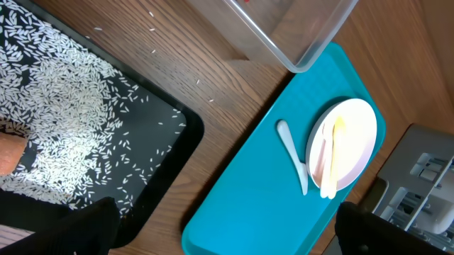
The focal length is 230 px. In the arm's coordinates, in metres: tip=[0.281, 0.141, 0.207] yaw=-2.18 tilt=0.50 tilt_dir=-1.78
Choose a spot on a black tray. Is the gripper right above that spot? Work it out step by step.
Black tray: at (37, 213)
Going straight down, the gripper lands at: (148, 112)
Offset right in the picture ~ -0.122 m
Offset up in the picture ~ -0.096 m
Picture right, in the arm's axes = (cos(yaw), sin(yaw)) = (cos(-2.18), sin(-2.18)) = (-0.572, -0.820)
Picture up, in the arm's axes = (-sin(yaw), cos(yaw)) = (0.820, -0.572)
Move = offset right * picture right + offset up * picture up = -0.122 * (-0.572, -0.820) + (-0.096) * (0.820, -0.572) = (-0.009, 0.155) m
Target = tip + move = (0.281, 0.141) + (-0.009, 0.155) = (0.272, 0.296) m
Length of the move = sqrt((-0.009)**2 + 0.155**2) = 0.155 m
Lined up (within 0.02 m)? 0.155 >= 0.02, so no
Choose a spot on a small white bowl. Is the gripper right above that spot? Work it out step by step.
Small white bowl: at (355, 110)
Going straight down, the gripper lands at: (148, 112)
Offset right in the picture ~ 0.371 m
Offset up in the picture ~ -0.022 m
Picture right, in the arm's axes = (cos(yaw), sin(yaw)) = (cos(-2.18), sin(-2.18)) = (-0.572, -0.820)
Picture up, in the arm's axes = (-sin(yaw), cos(yaw)) = (0.820, -0.572)
Move = offset right * picture right + offset up * picture up = 0.371 * (-0.572, -0.820) + (-0.022) * (0.820, -0.572) = (-0.230, -0.292) m
Target = tip + move = (0.281, 0.141) + (-0.230, -0.292) = (0.051, -0.151) m
Length of the move = sqrt((-0.230)**2 + (-0.292)**2) = 0.372 m
Lined up (within 0.02 m)? 0.372 >= 0.02, so no
